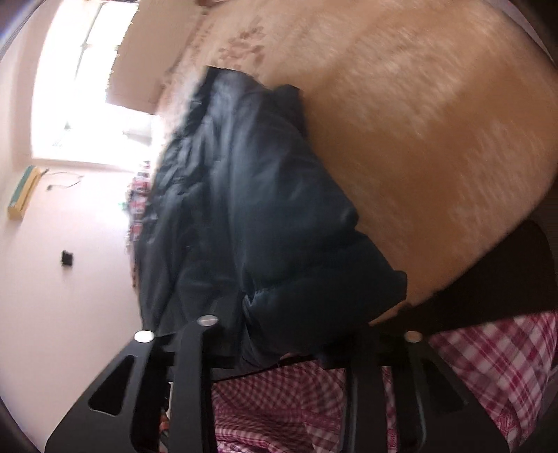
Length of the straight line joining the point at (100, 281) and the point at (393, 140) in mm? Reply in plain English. The 3D distance between the point at (100, 281) and the point at (393, 140) comes to 2143 mm.
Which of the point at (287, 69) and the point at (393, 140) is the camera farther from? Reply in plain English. Of the point at (287, 69) and the point at (393, 140), the more distant from the viewpoint is the point at (287, 69).
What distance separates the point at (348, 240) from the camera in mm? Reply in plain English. Seen from the camera, the point at (348, 240) lies at a depth of 77 mm.
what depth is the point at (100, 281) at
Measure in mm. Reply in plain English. The distance from the camera to the point at (100, 281) is 1371 mm.
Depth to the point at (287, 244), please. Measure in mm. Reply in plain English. The distance from the camera to the point at (287, 244) is 84 mm.
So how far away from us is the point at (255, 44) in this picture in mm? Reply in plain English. The depth of the point at (255, 44) is 237 mm.
